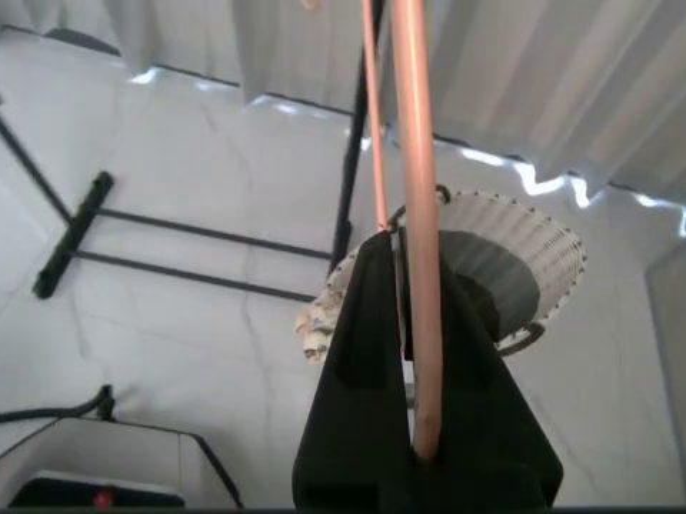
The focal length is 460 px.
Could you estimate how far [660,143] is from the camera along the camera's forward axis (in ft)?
4.405

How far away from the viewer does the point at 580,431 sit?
1146mm

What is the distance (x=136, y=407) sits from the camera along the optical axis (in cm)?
107.7

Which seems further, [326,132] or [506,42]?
[326,132]

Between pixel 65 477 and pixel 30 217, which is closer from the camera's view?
pixel 65 477

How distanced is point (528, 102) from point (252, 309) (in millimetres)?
1009

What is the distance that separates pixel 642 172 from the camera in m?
1.461

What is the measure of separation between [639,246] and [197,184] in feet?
4.663

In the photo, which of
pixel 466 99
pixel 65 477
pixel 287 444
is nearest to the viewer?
pixel 65 477

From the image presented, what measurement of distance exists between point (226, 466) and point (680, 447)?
44.58 inches

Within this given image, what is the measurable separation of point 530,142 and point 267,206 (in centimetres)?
87.3

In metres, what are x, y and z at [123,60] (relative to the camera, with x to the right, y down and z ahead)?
(-0.723, -0.650, 1.538)

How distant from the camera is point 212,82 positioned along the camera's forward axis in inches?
63.46

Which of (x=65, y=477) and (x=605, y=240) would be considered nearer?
(x=65, y=477)

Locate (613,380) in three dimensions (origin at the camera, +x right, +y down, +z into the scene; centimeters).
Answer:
(73.9, 33.7, 122.8)

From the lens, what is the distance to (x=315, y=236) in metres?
1.362

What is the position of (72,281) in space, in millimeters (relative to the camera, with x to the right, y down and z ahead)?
(-702, 65, 1214)

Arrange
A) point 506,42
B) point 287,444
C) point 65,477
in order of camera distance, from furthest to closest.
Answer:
point 506,42
point 287,444
point 65,477

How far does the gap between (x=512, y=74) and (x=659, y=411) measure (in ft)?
3.318

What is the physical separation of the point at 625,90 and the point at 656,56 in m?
0.108

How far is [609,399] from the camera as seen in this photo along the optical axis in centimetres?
119.9

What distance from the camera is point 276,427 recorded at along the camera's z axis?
108.7cm

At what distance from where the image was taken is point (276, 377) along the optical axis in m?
1.146
